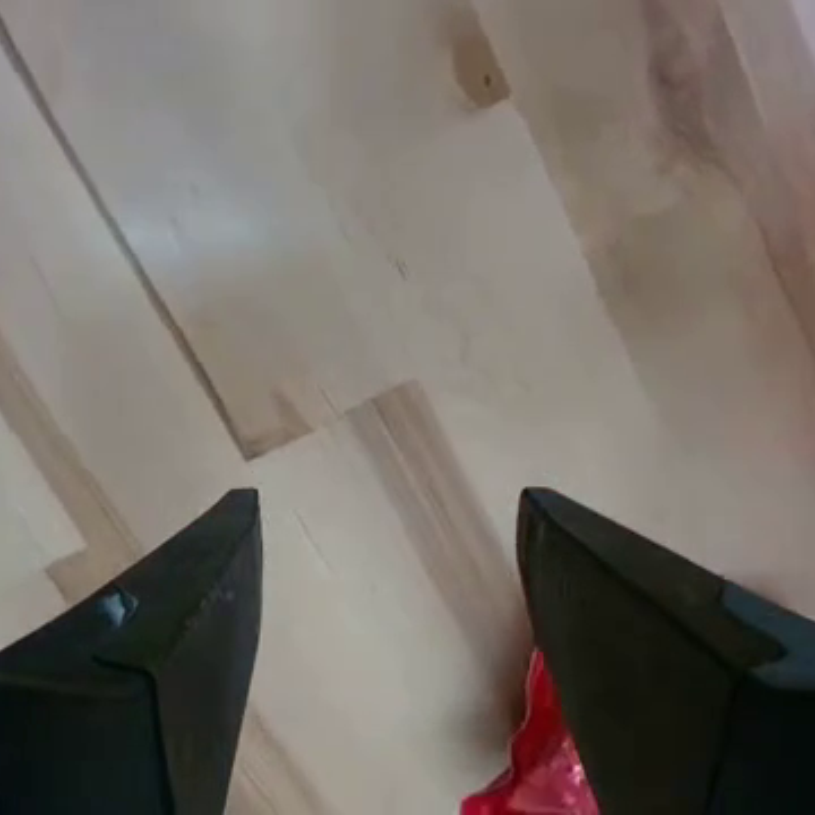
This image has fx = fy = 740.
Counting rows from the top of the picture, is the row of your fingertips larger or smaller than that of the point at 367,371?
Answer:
Larger
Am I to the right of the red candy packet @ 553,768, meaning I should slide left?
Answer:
No
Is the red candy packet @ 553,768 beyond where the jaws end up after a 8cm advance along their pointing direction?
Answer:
No
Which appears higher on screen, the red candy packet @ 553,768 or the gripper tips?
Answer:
The gripper tips
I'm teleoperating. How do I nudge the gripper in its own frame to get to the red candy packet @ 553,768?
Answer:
Right by 4.0cm, then down by 8.5cm, then forward by 3.6cm
